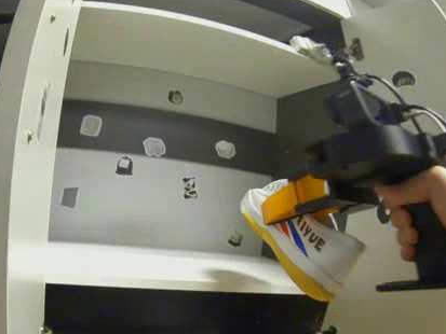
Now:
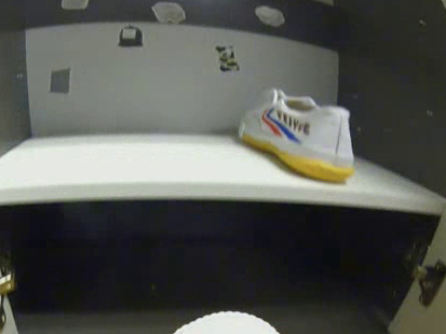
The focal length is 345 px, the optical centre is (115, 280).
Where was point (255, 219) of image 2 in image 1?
[200, 309]
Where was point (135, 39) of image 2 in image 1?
[127, 168]
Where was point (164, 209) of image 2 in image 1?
[134, 301]
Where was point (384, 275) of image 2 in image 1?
out of view
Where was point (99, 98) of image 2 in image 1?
[96, 215]
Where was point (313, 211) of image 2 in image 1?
[245, 303]
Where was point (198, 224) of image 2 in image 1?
[158, 313]
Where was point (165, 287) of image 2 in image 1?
out of view
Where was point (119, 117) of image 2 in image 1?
[109, 230]
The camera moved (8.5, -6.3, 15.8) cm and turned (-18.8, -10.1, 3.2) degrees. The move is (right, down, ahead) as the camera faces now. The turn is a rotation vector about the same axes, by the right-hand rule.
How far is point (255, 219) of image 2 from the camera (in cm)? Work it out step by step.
In image 1: (200, 309)
Lens distortion: too large to triangulate
Estimated depth ≈ 53.3 cm
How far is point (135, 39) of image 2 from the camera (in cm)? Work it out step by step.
In image 1: (127, 168)
Lens distortion: too large to triangulate
Estimated depth ≈ 37.1 cm
